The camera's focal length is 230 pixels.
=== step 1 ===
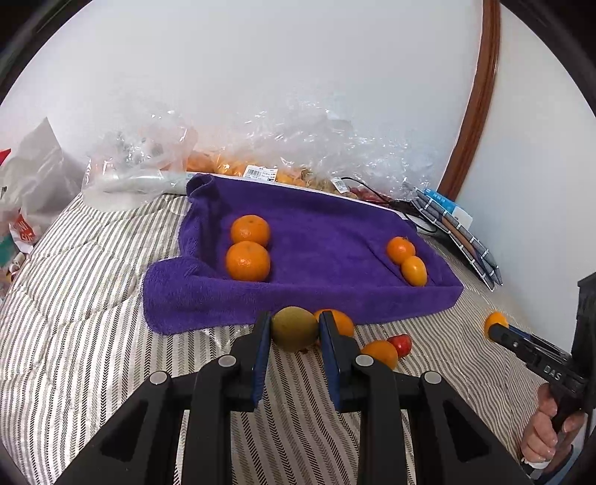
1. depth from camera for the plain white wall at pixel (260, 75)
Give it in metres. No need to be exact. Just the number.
0.35
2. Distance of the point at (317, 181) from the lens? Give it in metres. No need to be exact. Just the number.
0.42
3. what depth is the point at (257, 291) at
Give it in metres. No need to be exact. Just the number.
0.16
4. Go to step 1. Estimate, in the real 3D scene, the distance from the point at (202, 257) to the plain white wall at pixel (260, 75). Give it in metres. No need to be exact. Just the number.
0.41
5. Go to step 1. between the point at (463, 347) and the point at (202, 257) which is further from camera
point at (463, 347)
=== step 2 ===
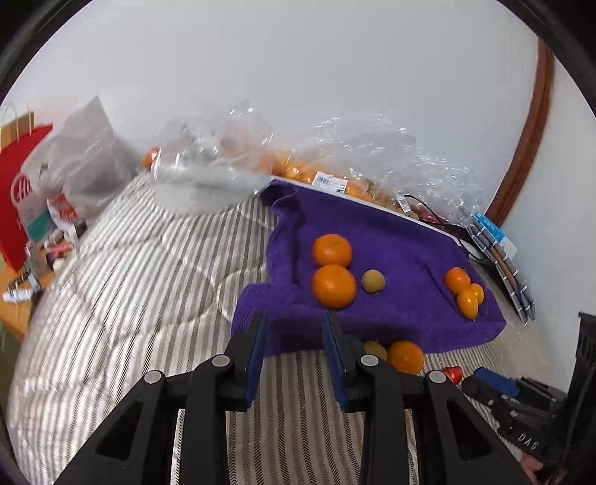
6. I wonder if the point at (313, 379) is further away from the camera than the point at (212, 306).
no
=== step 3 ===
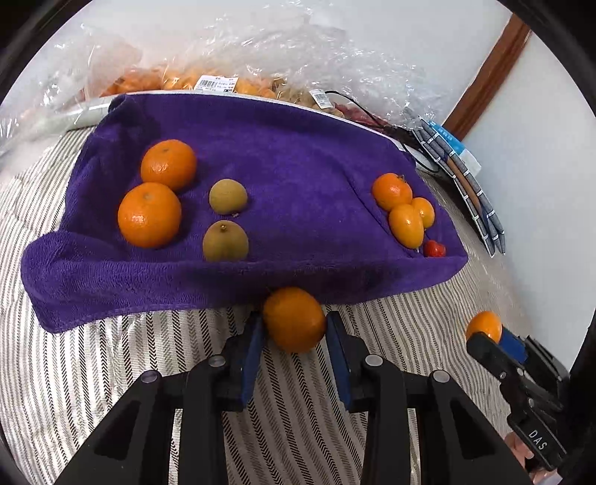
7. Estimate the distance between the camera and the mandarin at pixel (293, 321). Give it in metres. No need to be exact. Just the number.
0.11
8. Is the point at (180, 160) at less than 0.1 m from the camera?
no
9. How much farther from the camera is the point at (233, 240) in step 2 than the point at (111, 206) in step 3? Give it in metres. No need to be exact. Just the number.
0.13
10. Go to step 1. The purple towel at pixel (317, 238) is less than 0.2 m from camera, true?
no
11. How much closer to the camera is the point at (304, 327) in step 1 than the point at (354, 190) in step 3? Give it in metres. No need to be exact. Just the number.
0.11
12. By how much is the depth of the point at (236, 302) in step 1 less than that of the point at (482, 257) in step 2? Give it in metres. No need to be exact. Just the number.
0.24
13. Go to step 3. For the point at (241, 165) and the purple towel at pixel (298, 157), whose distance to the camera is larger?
purple towel at pixel (298, 157)
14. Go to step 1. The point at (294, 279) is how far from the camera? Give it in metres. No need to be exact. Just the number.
0.22
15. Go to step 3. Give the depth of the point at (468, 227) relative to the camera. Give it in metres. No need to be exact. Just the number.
0.33
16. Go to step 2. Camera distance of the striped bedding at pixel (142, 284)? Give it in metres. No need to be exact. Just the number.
0.17
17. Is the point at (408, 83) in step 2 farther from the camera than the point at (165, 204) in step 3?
yes
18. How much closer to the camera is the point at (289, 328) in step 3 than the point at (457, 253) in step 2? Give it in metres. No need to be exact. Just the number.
0.23
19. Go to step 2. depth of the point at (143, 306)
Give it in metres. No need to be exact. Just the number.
0.15
